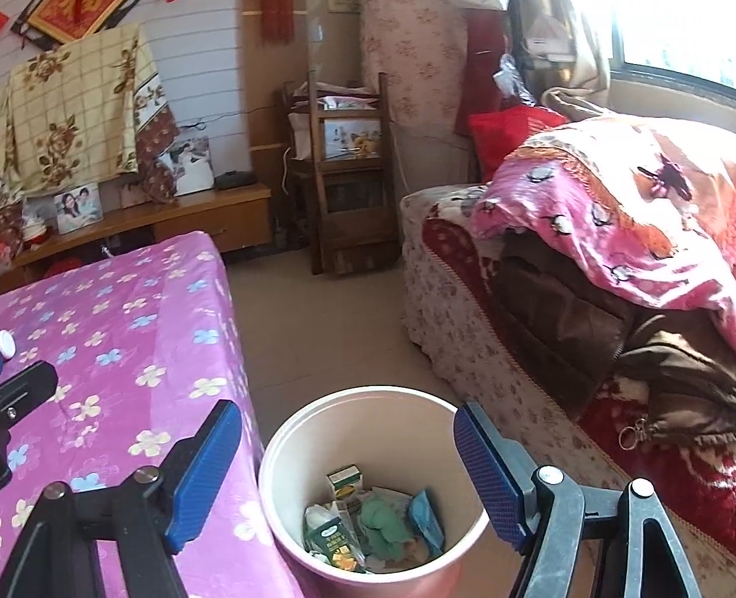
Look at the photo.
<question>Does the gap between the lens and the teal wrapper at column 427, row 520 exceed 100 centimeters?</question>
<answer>No.</answer>
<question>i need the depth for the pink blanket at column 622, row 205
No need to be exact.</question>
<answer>49 centimeters.</answer>
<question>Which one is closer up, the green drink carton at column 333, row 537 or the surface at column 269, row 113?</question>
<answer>The green drink carton at column 333, row 537.</answer>
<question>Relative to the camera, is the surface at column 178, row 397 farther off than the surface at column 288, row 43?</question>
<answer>No.</answer>
